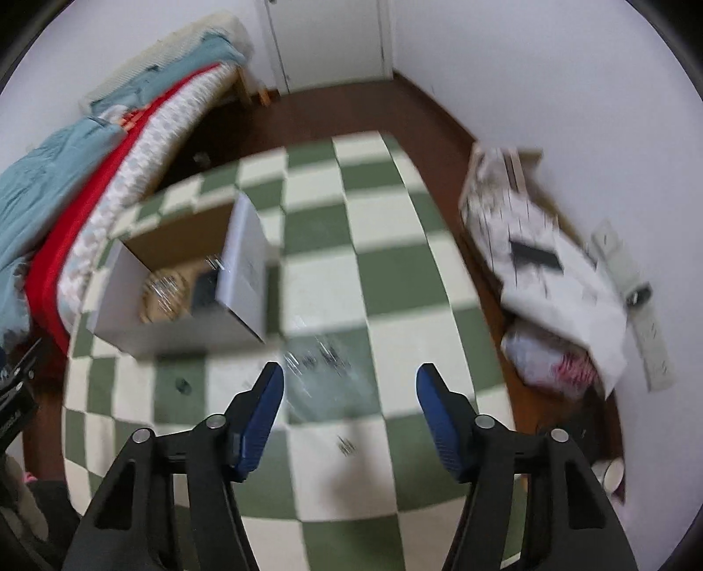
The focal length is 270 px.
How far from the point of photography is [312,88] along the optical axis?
167.9 centimetres

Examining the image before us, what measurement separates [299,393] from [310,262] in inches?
5.04

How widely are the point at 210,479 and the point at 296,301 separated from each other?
20.4 centimetres

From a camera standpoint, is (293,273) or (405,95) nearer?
(293,273)

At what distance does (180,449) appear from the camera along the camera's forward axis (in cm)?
6.1

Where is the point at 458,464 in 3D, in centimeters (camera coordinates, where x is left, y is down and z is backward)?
(-3.1, 4.7, -6.2)

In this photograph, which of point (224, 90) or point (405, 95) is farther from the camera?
point (405, 95)

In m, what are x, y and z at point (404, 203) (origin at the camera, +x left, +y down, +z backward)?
(-0.063, -0.111, -0.297)

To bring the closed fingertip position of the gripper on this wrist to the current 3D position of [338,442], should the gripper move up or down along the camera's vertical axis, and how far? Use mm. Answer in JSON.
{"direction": "down", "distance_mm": 74}

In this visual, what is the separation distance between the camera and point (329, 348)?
224 millimetres

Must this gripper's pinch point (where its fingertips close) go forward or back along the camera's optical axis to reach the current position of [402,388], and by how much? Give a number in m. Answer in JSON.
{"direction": "forward", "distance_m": 0.073}

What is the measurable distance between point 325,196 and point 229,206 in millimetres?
124

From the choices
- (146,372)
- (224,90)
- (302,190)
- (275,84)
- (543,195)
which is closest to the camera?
(146,372)

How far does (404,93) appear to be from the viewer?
4.856 ft

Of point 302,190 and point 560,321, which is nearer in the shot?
point 302,190

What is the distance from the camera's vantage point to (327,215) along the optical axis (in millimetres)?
298

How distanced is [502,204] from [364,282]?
0.581 meters

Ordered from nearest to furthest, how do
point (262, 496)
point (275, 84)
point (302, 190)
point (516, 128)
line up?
point (262, 496)
point (302, 190)
point (516, 128)
point (275, 84)

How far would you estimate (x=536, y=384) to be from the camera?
20.08 inches

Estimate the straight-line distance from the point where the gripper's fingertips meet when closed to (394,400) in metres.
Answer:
0.088

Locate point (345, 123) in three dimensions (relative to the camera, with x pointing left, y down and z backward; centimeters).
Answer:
(2.4, -96.9, -127.3)

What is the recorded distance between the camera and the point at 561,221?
57.6 centimetres

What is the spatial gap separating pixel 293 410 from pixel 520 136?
103.5 centimetres

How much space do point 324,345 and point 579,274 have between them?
62.8 cm

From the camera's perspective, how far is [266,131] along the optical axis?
134.3cm

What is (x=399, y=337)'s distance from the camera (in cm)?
22.3

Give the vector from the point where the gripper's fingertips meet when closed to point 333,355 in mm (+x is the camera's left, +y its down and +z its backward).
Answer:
(15, 10, -92)
